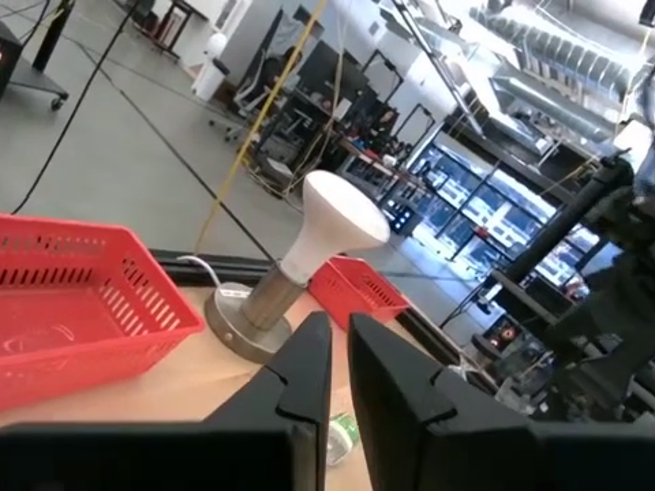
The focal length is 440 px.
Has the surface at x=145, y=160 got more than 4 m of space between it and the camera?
no
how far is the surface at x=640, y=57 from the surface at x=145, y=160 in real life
3.63 m
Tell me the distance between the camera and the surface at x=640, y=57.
3.32 m
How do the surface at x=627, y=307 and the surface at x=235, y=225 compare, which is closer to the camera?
the surface at x=627, y=307
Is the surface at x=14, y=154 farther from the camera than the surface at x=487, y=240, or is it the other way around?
the surface at x=487, y=240
